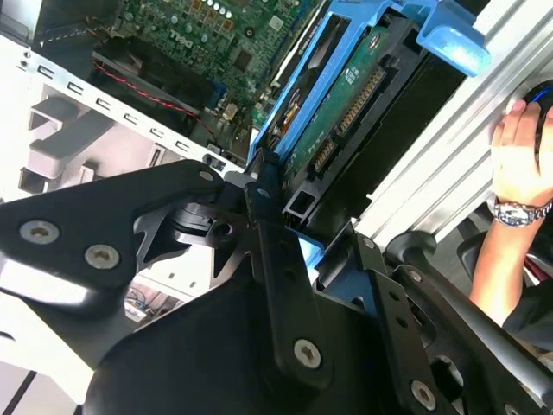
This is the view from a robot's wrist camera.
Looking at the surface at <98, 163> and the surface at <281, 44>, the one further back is the surface at <98, 163>.
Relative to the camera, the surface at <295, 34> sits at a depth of 12.4 in.
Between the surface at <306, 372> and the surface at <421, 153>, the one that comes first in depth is the surface at <306, 372>.
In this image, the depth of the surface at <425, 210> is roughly 20.5 in.
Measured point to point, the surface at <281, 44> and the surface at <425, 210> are 12.7 in apart.
